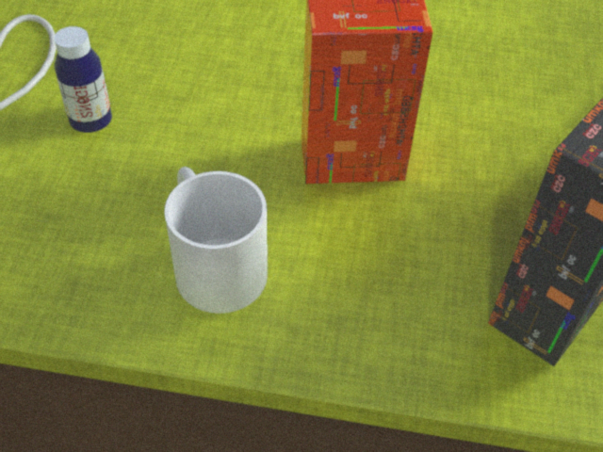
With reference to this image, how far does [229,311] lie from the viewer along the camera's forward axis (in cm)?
66.5

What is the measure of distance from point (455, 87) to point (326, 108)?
224mm

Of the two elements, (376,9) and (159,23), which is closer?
(376,9)

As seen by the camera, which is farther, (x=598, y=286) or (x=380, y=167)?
(x=380, y=167)

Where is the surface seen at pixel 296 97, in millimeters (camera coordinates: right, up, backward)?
(-5, 133, -834)

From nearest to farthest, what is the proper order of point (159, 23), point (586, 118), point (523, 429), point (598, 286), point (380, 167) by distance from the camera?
1. point (586, 118)
2. point (598, 286)
3. point (523, 429)
4. point (380, 167)
5. point (159, 23)

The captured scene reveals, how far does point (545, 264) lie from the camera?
575 mm

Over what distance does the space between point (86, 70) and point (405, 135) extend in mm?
299

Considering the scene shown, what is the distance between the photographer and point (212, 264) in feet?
2.007

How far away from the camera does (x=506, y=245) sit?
0.718 m

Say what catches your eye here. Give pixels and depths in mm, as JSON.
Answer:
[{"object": "box", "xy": [362, 88], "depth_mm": 669}, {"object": "bottle", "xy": [81, 81], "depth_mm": 744}]

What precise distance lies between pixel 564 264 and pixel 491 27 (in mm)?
437

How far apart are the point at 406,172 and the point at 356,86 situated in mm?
122

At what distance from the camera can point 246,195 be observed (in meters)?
0.653

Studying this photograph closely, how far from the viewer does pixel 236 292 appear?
647mm

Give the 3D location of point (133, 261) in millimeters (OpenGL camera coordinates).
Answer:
(-146, -31, -696)

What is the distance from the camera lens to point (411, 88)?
26.48 inches

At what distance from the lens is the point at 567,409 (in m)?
0.618
